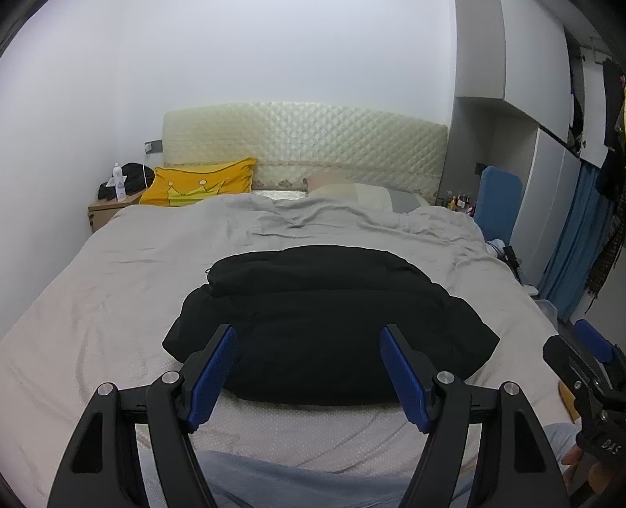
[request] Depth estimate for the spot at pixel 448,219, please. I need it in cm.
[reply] Approximately 104.7cm.
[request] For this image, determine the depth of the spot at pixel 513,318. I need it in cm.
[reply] Maybe 53.4cm.
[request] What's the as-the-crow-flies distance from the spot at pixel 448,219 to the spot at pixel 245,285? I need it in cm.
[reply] 102.0cm or so.
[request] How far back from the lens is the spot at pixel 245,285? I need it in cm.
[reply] It's 39.7cm away.
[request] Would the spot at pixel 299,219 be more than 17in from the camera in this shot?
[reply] Yes.
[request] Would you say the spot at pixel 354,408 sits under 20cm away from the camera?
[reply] No.
